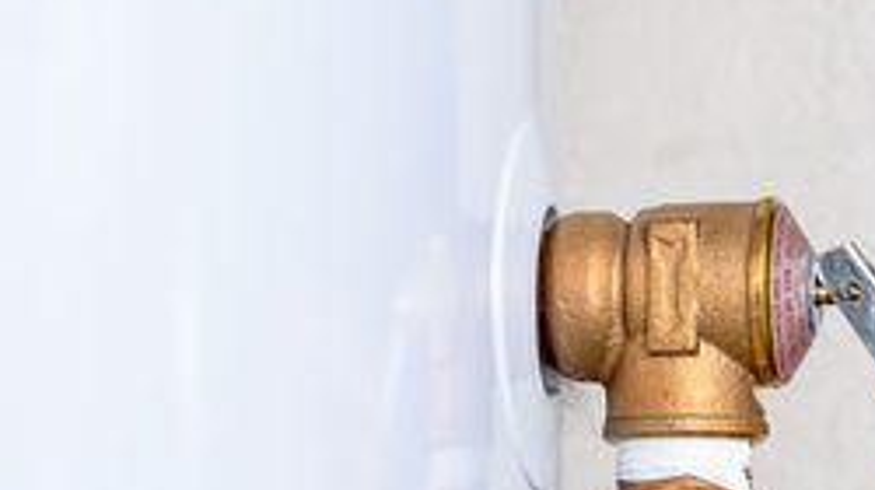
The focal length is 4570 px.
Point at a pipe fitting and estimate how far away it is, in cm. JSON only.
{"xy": [680, 313], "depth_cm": 101.2}
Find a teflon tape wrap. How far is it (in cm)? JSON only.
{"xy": [708, 474], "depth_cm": 101.5}
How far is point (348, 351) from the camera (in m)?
0.958
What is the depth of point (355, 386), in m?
0.958
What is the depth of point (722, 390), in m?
1.015
